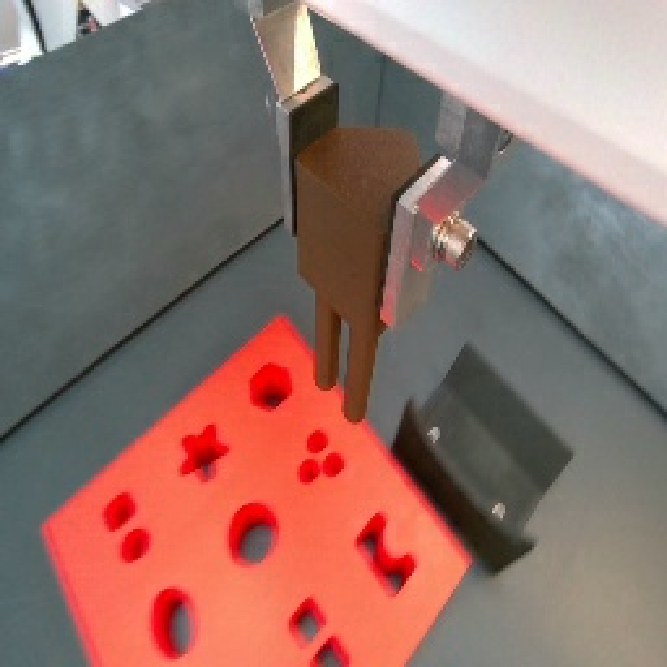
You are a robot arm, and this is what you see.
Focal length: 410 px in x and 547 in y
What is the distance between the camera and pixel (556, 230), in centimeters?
Its depth is about 44.5 cm.
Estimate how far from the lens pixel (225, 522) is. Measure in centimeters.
31.3 cm, roughly.
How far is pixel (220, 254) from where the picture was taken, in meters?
I'd estimate 0.476 m.
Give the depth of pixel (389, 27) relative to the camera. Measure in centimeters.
Roughly 8.0 cm.
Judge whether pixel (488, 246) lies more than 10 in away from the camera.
Yes.
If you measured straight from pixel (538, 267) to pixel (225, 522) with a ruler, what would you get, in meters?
Around 0.399 m, point to point.
